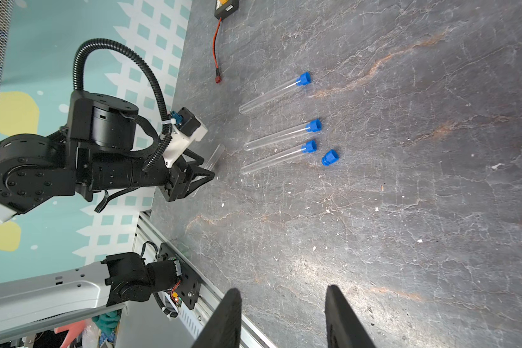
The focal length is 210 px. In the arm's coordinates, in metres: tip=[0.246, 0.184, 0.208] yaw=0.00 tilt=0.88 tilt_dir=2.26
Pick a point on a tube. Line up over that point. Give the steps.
Tube: at (300, 81)
Where the gripper would land: (384, 255)
Error right in the image ≈ -0.102 m
Error up in the image ≈ 0.243 m
Image right, in the arm's axes = (cos(yaw), sin(yaw)) = (cos(0.00), sin(0.00)) = (1.000, 0.000)
Image up, in the arm's axes = (-sin(yaw), cos(yaw)) = (0.000, 1.000)
Move = error right · image right + error up · image up = -0.102 · (1.000, 0.000) + 0.243 · (0.000, 1.000) = (-0.102, 0.243) m
New position = tip + move = (0.246, 0.184) + (-0.102, 0.243) = (0.144, 0.427) m
Length of the move = √((-0.102)² + 0.243²) = 0.264 m
Lined up before moving (within 0.02 m)? 0.264 ≥ 0.02, so no
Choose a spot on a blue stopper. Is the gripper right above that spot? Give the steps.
Blue stopper: at (332, 157)
Where the gripper would land: (384, 255)
Error right in the image ≈ -0.054 m
Error up in the image ≈ 0.118 m
Image right, in the arm's axes = (cos(yaw), sin(yaw)) = (cos(0.00), sin(0.00)) = (1.000, 0.000)
Image up, in the arm's axes = (-sin(yaw), cos(yaw)) = (0.000, 1.000)
Move = error right · image right + error up · image up = -0.054 · (1.000, 0.000) + 0.118 · (0.000, 1.000) = (-0.054, 0.118) m
New position = tip + move = (0.246, 0.184) + (-0.054, 0.118) = (0.192, 0.302) m
Length of the move = √((-0.054)² + 0.118²) = 0.130 m
Lined up (within 0.02 m)? 0.130 ≥ 0.02, so no
